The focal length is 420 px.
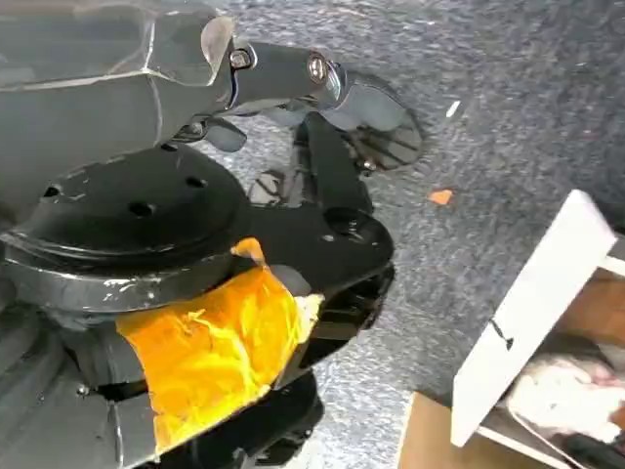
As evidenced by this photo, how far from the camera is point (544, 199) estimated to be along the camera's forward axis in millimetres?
553

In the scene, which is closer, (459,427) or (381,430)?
(459,427)

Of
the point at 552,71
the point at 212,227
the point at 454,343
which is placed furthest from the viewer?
the point at 454,343

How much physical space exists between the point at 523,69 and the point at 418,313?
385mm

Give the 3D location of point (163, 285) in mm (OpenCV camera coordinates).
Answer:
(-51, 18, 143)

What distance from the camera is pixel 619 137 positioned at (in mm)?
497

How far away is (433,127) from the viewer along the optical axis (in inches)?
22.09

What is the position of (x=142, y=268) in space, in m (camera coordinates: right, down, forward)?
(-0.057, 0.011, 0.139)

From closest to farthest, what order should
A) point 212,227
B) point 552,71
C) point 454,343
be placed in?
point 212,227 → point 552,71 → point 454,343

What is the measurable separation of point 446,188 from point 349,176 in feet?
0.90

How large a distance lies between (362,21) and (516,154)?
258 millimetres

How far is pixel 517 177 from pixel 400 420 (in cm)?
51.7

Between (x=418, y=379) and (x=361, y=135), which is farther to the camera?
(x=418, y=379)

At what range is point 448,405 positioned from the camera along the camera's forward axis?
754 mm

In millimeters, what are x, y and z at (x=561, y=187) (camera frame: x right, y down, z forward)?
(316, -60, 540)

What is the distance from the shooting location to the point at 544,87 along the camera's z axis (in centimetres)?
50.1

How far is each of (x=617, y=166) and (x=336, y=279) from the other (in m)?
0.46

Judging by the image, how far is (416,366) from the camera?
744 millimetres

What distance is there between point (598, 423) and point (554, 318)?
0.20 metres

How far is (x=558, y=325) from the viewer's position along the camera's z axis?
591 mm

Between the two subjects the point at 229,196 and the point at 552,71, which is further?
the point at 552,71

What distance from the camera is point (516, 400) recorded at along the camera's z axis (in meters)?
0.58

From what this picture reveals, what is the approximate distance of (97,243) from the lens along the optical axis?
0.14 m
